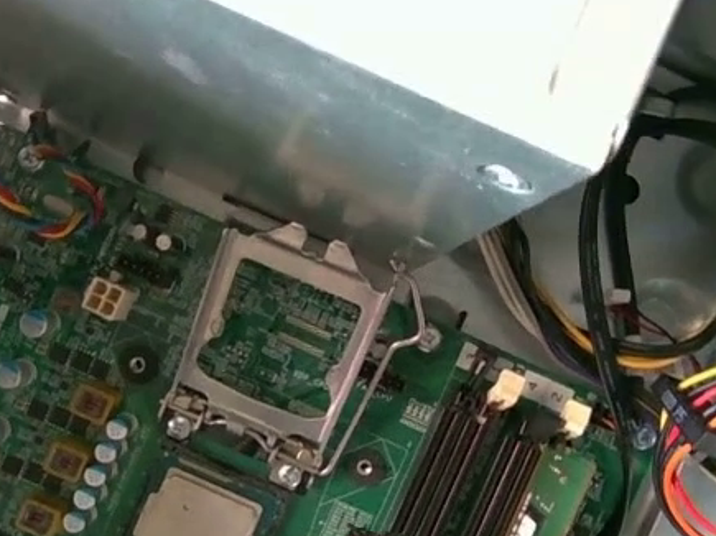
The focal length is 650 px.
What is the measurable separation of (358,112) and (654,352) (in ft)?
0.493

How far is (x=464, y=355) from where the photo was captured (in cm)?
19.9

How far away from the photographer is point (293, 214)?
0.179 meters

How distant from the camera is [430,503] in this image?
0.630 ft

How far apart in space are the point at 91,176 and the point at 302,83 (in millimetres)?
147

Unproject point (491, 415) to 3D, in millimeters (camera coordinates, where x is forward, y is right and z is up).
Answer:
(191, 39, -44)

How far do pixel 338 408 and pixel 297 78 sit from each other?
4.92 inches

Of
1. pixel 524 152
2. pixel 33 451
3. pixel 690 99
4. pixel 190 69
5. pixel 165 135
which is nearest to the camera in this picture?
pixel 524 152

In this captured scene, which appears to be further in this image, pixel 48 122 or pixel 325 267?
pixel 48 122

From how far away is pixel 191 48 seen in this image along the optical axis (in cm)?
7.6

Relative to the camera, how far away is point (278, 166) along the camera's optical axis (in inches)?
4.83

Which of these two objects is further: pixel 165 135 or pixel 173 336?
pixel 173 336

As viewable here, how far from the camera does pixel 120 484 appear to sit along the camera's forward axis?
19.2 cm

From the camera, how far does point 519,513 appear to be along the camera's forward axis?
0.185 m

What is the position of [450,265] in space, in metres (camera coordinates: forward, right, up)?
(0.212, 0.030, 0.001)

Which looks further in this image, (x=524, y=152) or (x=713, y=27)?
(x=713, y=27)

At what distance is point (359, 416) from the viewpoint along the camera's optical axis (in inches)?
7.62

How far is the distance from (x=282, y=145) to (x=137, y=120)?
0.176ft

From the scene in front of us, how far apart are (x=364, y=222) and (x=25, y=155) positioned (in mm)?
119

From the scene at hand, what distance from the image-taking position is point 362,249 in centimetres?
18.1

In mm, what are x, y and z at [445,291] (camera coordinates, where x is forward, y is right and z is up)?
(211, 28, -8)

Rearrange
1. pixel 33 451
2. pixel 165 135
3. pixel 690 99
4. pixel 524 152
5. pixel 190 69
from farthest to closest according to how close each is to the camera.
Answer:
pixel 690 99 > pixel 33 451 > pixel 165 135 > pixel 190 69 > pixel 524 152

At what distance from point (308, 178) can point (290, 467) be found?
105 millimetres
